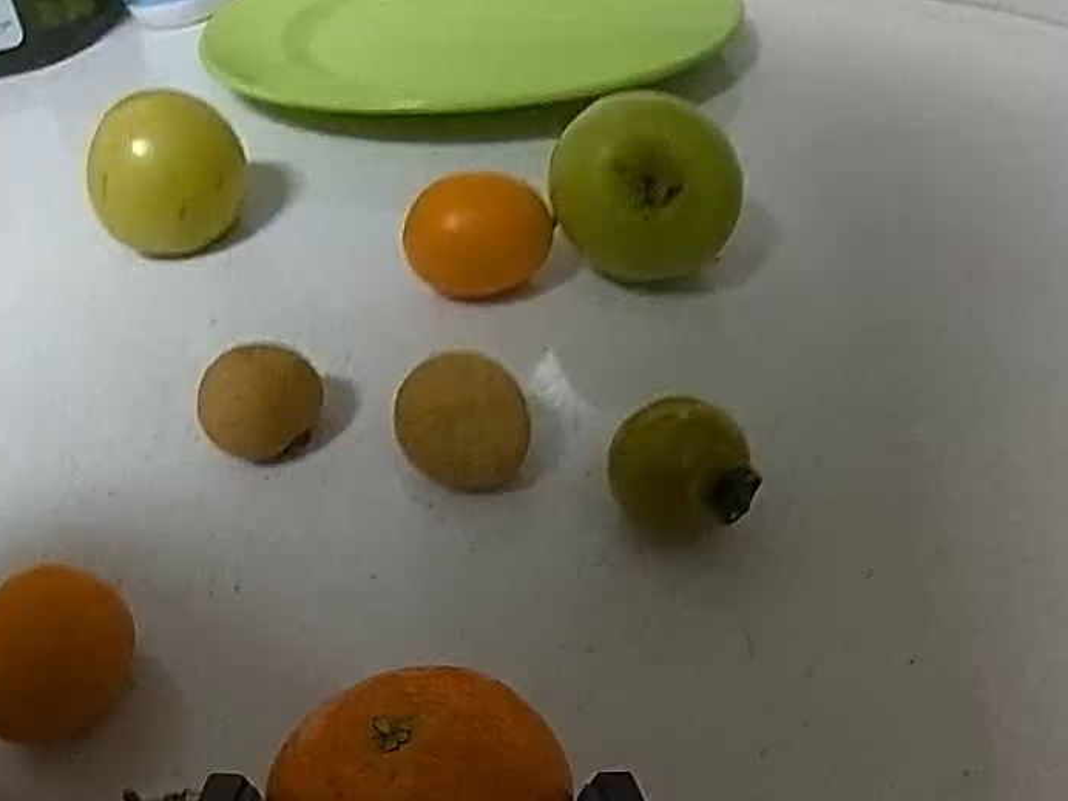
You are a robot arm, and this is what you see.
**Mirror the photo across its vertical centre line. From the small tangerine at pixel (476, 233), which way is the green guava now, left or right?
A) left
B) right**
A

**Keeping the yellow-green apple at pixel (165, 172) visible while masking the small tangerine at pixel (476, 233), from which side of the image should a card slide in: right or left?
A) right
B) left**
A

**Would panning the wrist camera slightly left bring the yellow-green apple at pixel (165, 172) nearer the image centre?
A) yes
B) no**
A

